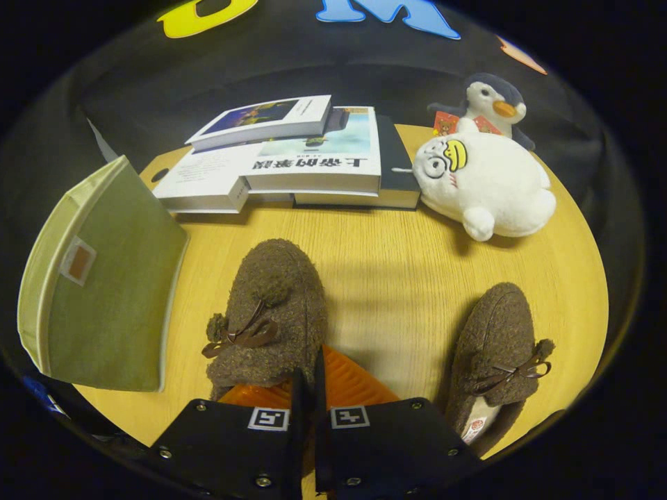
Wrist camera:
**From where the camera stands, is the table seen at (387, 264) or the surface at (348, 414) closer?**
That would be the surface at (348, 414).

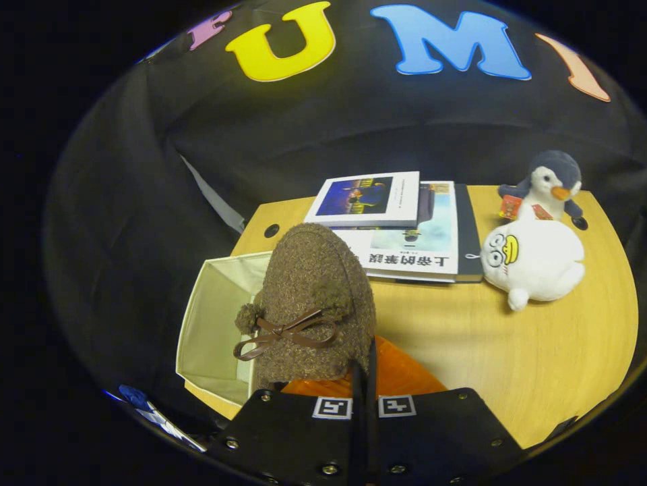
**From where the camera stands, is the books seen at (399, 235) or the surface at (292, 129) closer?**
That would be the books seen at (399, 235).

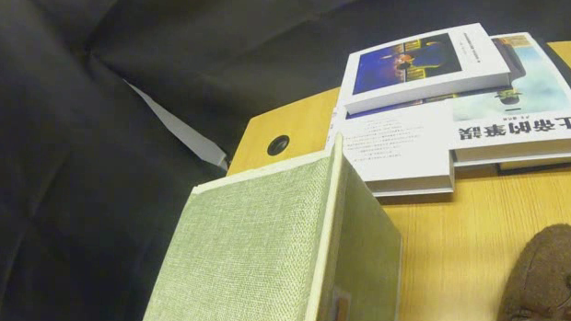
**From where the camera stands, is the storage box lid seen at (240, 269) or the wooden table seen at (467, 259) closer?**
That would be the storage box lid.

